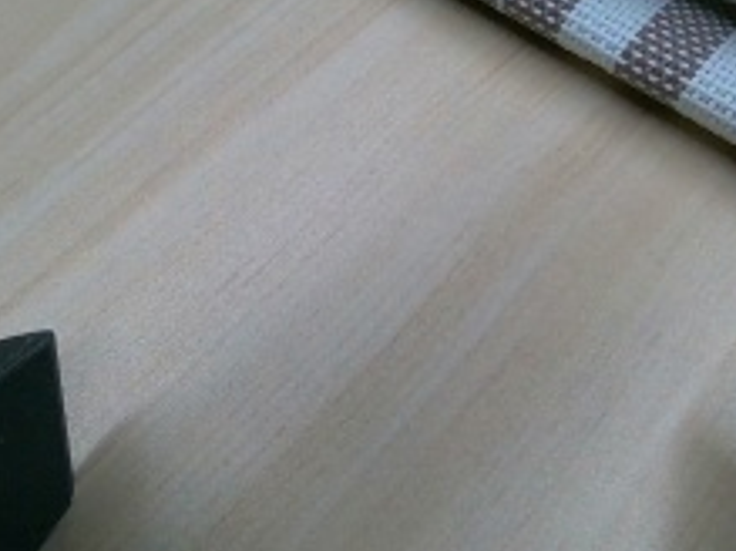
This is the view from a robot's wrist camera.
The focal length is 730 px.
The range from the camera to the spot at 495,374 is 105 mm.
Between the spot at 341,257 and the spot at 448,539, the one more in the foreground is the spot at 448,539.
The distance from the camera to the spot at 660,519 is 96 mm.
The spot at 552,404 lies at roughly 103 mm from the camera.
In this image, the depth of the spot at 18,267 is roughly 113 mm.
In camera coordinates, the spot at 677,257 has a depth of 115 mm.
